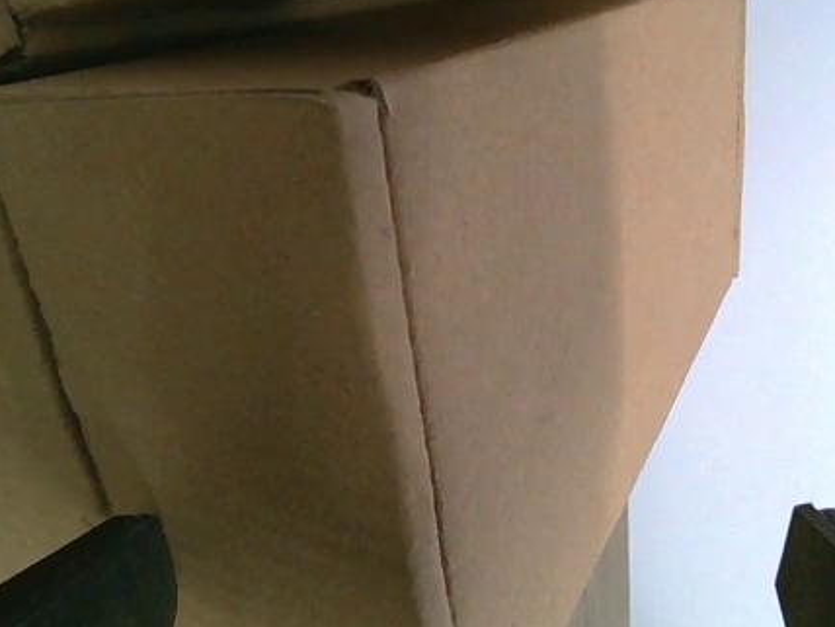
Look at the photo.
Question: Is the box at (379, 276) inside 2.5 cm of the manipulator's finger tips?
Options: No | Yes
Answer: No

